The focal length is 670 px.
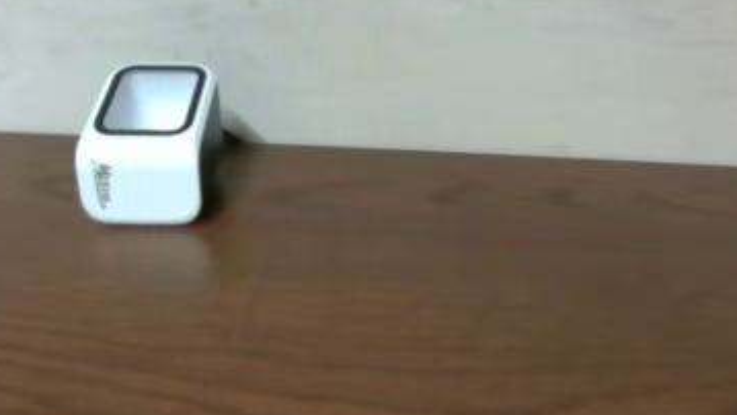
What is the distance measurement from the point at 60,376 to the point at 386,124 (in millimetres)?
354

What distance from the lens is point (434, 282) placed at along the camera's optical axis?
16.68 inches

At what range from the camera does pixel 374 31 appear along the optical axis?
0.572 m

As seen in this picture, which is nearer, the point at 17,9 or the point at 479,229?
the point at 479,229

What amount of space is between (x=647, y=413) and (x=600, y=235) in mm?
178

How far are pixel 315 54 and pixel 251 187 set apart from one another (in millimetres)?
132

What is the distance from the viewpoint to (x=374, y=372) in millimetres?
349

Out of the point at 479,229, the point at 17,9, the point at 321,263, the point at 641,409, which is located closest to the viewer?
the point at 641,409

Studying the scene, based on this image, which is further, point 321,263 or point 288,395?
point 321,263

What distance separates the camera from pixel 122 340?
14.89 inches

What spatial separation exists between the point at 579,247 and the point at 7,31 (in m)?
0.527

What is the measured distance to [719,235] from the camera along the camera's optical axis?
1.551ft

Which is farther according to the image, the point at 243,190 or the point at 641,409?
the point at 243,190

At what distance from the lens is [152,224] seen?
1.622 ft

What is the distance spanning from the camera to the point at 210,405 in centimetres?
33.1

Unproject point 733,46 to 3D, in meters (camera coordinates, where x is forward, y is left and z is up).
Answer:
(0.540, -0.300, 0.132)

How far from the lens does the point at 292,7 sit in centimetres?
57.1

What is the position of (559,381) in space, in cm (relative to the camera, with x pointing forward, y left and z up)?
(34.2, -10.1, -9.1)

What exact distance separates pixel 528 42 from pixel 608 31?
2.55 inches

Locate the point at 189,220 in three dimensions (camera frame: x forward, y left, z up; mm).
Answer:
(492, 130, -10)

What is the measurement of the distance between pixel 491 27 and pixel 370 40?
102mm

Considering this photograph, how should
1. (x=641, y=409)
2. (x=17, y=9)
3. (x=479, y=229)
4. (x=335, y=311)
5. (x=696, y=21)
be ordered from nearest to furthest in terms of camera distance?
(x=641, y=409) < (x=335, y=311) < (x=479, y=229) < (x=696, y=21) < (x=17, y=9)

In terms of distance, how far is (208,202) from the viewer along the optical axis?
0.527 metres
